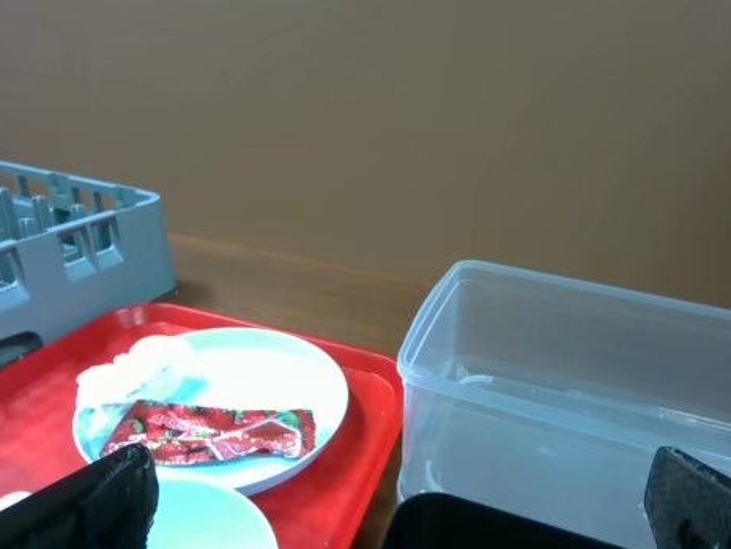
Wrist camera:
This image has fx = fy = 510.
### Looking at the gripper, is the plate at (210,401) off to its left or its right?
Left.

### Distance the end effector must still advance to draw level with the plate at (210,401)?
23.8 centimeters.

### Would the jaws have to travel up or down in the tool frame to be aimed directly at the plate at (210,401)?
Down.

